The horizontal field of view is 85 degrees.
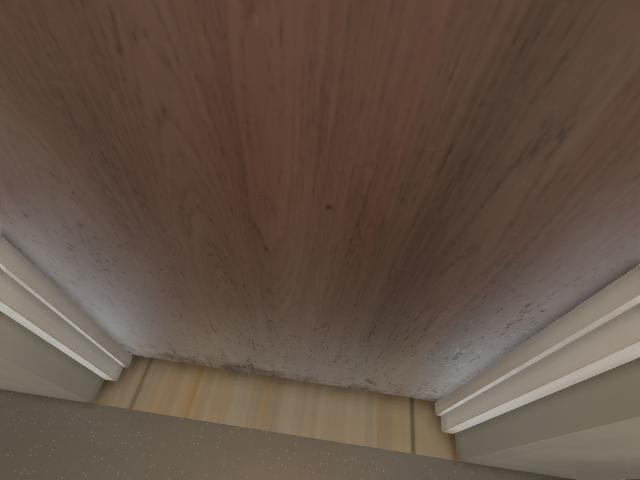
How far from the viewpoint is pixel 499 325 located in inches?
19.74

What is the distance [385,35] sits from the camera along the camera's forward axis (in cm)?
21.8

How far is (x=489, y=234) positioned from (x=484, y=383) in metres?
0.406

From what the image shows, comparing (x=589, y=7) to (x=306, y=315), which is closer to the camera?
(x=589, y=7)

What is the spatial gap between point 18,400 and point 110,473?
0.953 ft

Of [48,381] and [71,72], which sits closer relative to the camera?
[71,72]

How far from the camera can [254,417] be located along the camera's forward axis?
81.3cm

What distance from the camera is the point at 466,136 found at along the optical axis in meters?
0.267

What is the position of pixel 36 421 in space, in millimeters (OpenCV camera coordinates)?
(-636, 407, 779)

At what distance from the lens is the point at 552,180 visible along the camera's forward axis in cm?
28.9

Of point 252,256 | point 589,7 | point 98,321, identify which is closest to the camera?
point 589,7

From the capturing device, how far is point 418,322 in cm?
52.7

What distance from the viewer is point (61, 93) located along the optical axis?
0.283 metres

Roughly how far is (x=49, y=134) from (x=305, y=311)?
38.3cm

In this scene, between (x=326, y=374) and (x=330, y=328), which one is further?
(x=326, y=374)

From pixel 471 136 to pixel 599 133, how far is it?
0.087 meters

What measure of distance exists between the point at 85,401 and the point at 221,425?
1.039 feet

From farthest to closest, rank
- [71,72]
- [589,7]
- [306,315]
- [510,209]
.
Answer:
[306,315]
[510,209]
[71,72]
[589,7]

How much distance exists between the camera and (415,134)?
0.891ft

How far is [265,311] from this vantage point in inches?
22.28

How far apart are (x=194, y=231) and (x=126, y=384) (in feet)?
2.095

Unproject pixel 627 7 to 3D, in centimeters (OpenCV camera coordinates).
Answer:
(17.0, -12.8, 19.2)

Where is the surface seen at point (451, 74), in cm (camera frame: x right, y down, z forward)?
(8.8, -11.1, 23.2)
